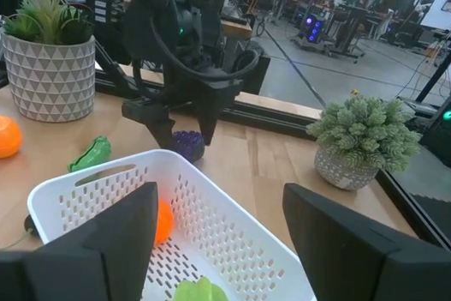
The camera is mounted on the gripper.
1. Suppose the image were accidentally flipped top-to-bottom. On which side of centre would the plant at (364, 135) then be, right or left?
Right.
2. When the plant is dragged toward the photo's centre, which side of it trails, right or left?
Right.
